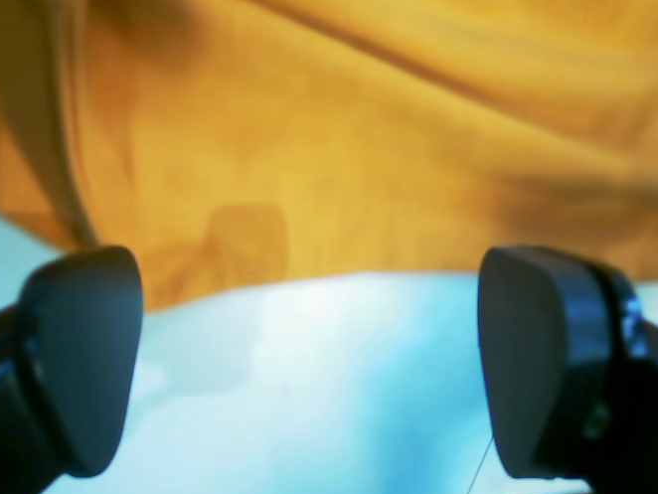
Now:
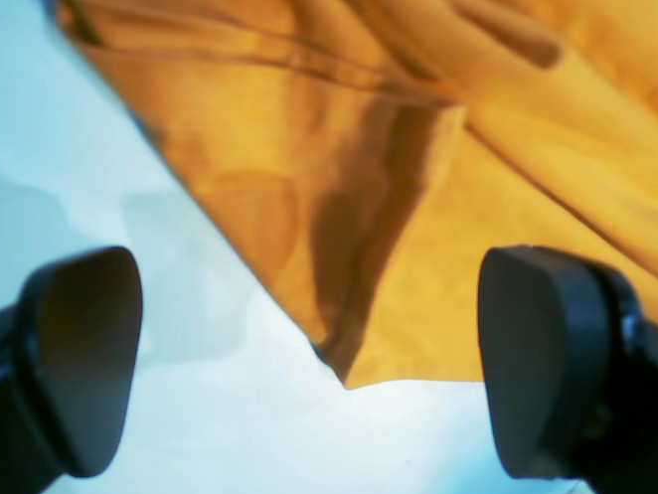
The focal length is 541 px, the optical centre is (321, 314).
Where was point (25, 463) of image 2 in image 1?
on the gripper
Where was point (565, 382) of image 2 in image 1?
on the gripper
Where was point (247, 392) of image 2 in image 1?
hidden
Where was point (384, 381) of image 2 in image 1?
[202, 296]
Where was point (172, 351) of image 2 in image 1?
out of view
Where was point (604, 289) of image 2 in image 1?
on the gripper
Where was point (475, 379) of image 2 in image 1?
[321, 279]
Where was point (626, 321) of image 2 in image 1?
on the gripper
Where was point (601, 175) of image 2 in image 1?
out of view
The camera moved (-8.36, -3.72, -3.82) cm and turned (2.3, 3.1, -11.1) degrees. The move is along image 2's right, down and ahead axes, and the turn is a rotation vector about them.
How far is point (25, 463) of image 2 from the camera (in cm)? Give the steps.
Same point in image 1: it moves with the camera, so can't triangulate
Depth by eye ≈ 7.6 cm
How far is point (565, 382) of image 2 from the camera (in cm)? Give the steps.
Same point in image 1: it moves with the camera, so can't triangulate
Depth by eye ≈ 7.3 cm
